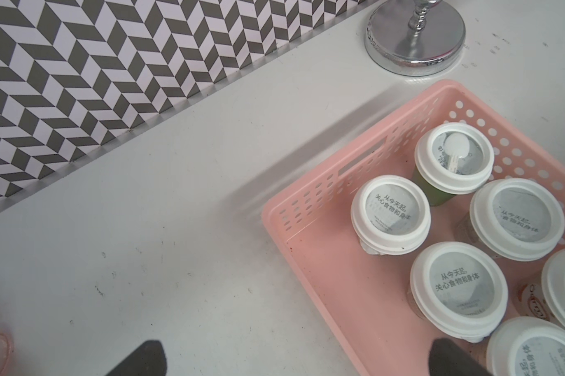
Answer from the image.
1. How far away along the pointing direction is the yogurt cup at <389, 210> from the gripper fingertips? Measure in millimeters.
166 mm
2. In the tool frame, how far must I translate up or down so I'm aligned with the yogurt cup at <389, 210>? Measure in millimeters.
52 mm down
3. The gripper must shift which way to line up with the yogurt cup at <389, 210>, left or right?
right
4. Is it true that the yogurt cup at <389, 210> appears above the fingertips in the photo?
yes
